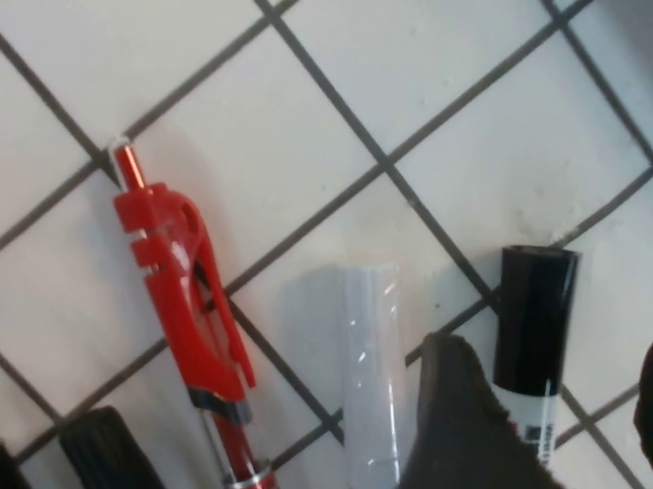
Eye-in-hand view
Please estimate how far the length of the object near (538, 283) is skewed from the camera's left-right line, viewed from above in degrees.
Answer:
87
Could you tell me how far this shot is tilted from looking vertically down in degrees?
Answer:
8
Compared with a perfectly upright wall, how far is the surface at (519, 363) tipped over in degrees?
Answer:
49
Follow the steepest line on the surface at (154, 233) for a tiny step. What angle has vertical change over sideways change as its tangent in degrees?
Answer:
3
